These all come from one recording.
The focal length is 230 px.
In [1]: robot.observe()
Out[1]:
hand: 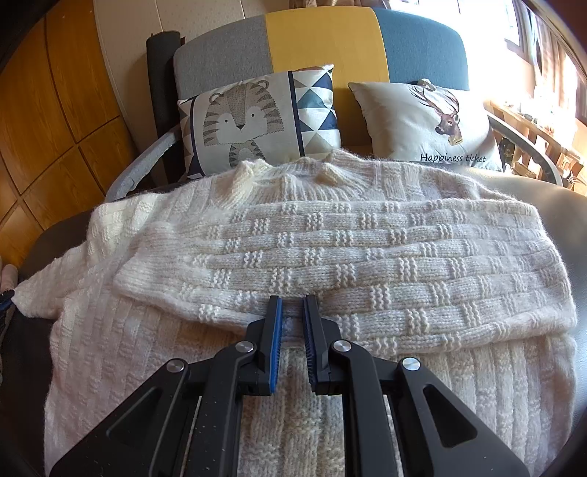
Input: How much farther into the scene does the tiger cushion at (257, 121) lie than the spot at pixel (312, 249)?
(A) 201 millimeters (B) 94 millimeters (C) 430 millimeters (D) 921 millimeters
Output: C
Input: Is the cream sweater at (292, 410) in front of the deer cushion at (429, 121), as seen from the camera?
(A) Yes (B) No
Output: A
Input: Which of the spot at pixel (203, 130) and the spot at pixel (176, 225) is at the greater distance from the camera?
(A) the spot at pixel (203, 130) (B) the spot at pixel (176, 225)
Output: A
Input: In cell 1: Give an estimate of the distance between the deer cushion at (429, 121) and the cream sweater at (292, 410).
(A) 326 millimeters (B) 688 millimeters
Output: B
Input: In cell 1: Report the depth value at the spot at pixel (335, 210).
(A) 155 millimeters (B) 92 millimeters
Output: A
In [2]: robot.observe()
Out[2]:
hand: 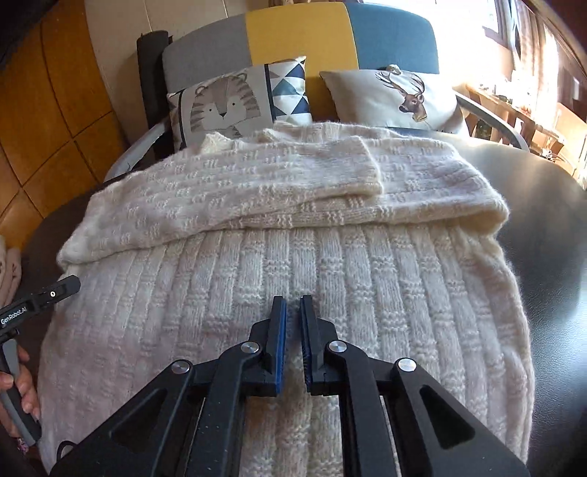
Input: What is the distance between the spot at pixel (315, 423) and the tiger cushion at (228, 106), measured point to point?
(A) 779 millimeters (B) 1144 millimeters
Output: A
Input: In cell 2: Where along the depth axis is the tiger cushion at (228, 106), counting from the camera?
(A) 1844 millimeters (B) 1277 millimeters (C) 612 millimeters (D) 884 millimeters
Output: C
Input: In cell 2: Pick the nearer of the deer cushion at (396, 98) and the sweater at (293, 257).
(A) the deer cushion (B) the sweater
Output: B
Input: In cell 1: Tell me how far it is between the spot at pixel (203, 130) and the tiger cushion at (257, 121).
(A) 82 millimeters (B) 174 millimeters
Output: B
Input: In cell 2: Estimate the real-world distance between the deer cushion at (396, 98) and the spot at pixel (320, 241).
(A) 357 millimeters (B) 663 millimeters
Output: B
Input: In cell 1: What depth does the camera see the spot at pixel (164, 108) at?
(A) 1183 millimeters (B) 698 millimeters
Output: B
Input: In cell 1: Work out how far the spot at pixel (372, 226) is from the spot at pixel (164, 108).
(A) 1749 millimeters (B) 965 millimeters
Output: B
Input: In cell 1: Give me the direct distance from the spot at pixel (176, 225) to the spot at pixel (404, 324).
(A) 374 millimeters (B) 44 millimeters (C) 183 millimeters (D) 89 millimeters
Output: C
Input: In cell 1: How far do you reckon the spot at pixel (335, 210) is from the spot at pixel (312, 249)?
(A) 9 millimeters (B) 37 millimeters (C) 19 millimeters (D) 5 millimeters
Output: B
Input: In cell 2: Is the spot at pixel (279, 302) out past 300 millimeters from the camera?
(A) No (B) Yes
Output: A
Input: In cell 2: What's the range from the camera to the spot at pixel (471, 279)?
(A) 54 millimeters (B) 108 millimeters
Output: B
